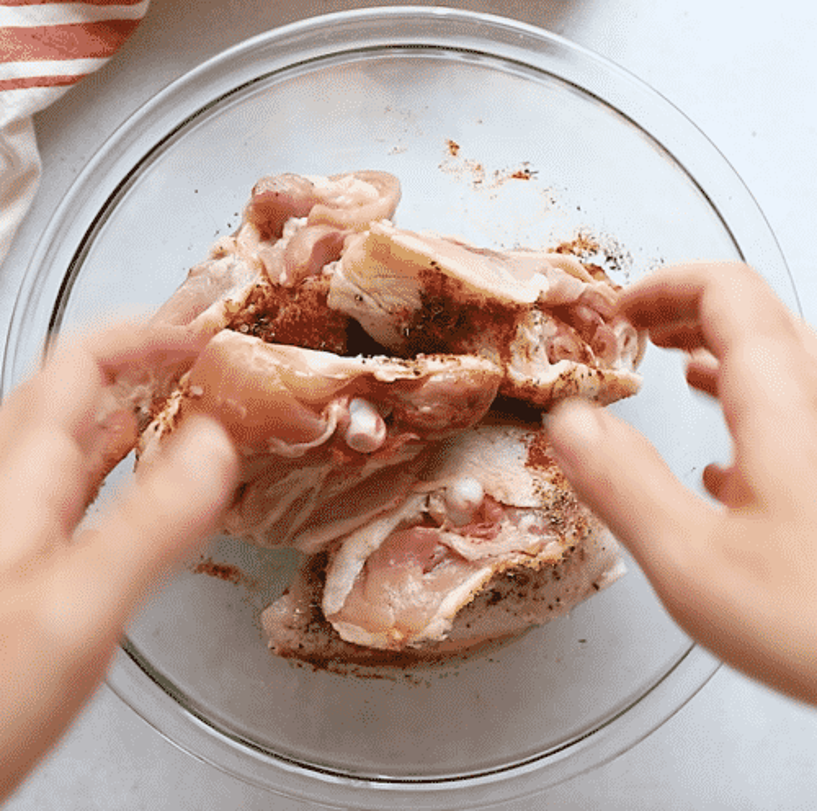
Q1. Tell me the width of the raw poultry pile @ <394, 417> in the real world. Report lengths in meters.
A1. 0.180

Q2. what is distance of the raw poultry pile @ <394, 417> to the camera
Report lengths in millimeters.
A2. 454

